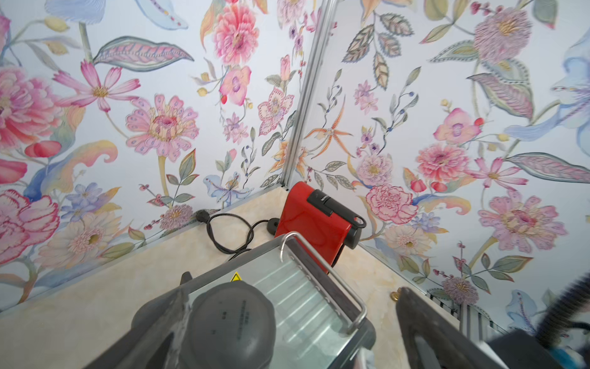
Seen from the camera, the surface at (133, 214) lies at a depth of 50.1 centimetres.
The z-distance from the camera to the surface at (53, 270) is 42.8 centimetres.
The surface at (165, 163) is at a depth of 50.4 centimetres.
The surface at (522, 58) has a depth from the camera of 45.7 centimetres.
The distance separating the surface at (295, 168) and the surface at (59, 186) is roughly 70.4 centimetres.
The distance from the camera to the surface at (295, 168) is 93.3 centimetres.
